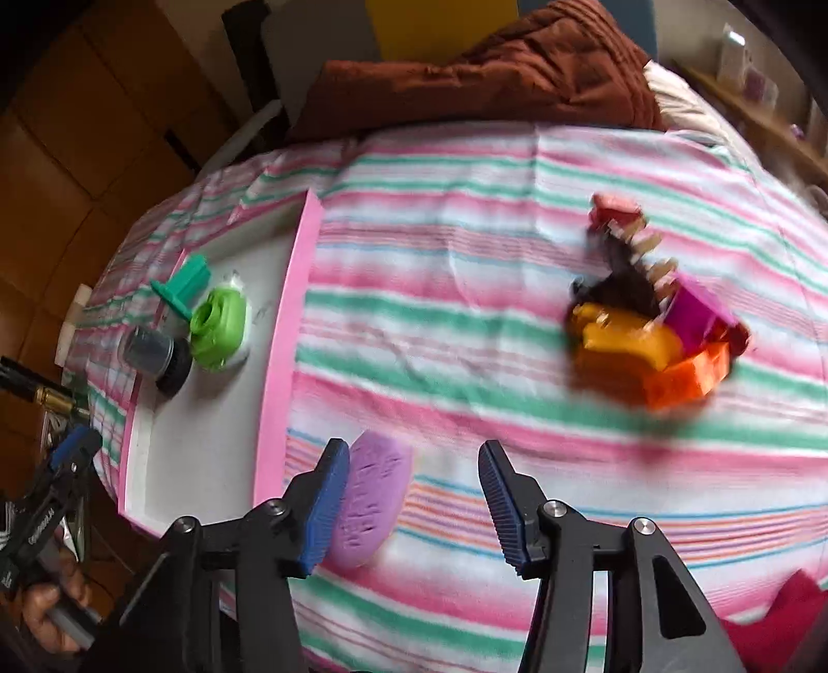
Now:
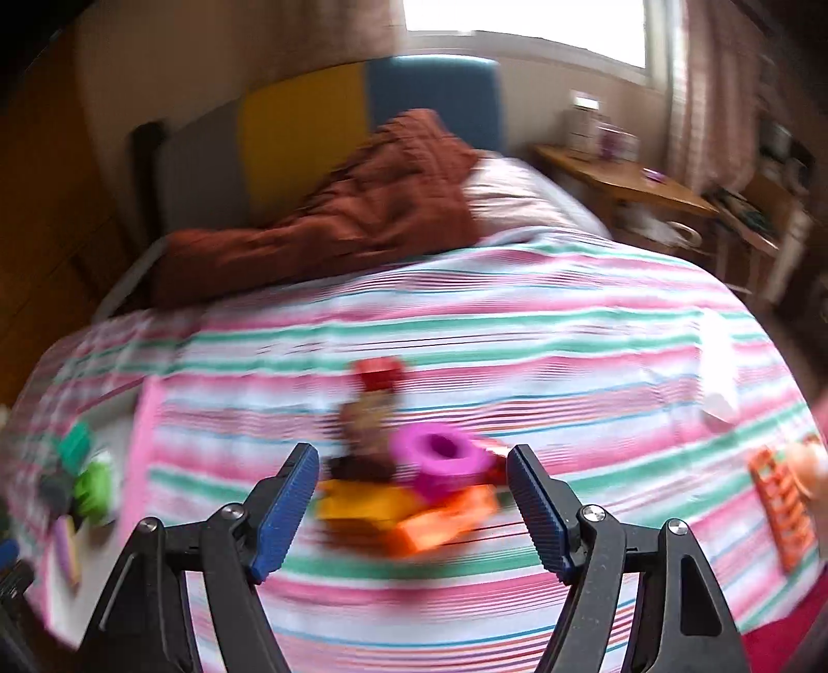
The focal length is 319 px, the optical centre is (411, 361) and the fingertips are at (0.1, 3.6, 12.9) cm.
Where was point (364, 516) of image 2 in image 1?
[637, 350]
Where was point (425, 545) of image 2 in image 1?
[706, 384]
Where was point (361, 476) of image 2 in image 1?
[624, 308]
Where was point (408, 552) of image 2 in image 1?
[680, 395]
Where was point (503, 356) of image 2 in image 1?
[709, 237]
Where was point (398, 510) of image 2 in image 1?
[667, 349]
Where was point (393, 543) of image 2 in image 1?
[666, 383]
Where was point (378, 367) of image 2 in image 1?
[619, 205]
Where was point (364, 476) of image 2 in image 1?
[628, 309]
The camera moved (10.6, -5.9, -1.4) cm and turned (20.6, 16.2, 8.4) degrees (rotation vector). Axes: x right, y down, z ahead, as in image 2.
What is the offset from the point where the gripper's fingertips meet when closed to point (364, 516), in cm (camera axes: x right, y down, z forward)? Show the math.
Same point in image 1: (637, 350)
Lens distortion: too large to triangulate
Depth by eye ~ 17.4 cm
Right of the camera ~ -2.8 cm
Down from the camera ~ 9.4 cm
Offset = (right, down, depth) - fingertips = (-2.8, 9.4, 17.4) - (0.1, 3.6, 12.9) = (-2.9, 5.8, 4.5) cm
Is that point where the fingertips would close? no
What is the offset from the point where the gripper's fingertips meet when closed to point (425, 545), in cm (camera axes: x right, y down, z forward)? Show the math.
Same point in image 1: (706, 384)
Lens distortion: too large to triangulate
Depth by eye ~ 14.8 cm
Right of the camera ~ 0.7 cm
Down from the camera ~ 9.7 cm
Offset = (right, down, depth) - fingertips = (0.7, 9.7, 14.8) - (0.1, 3.6, 12.9) = (0.6, 6.1, 1.9) cm
Is that point where the fingertips would close? no
